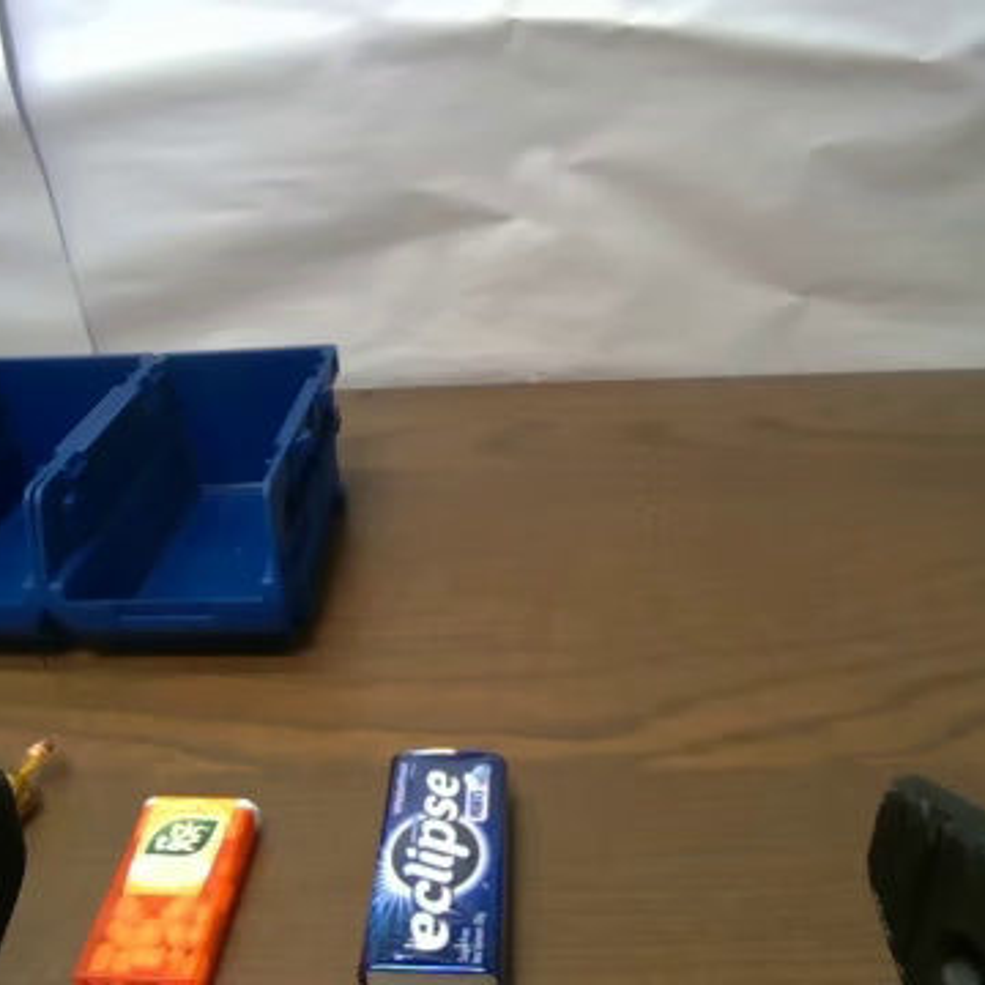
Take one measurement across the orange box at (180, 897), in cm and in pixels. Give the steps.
Actual span ≈ 3.8 cm
Edges: (116, 876), (231, 914)
Span in the image = √((231 - 116)² + (914 - 876)²) = 121 px
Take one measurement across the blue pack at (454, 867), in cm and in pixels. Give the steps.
Actual span ≈ 3.8 cm
Edges: (376, 867), (507, 867)
Span in the image = 507 - 376 = 131 px
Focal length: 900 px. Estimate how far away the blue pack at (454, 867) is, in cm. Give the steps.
Depth = focal length × actual span / span in the image = 900 × 3.8 / 131 = 26.1 cm
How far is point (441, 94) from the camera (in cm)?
51.4
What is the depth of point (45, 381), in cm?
48.5
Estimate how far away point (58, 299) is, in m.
0.594
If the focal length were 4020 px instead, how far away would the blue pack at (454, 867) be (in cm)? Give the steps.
Depth = focal length × actual span / span in the image = 4020 × 3.8 / 131 = 116.6 cm
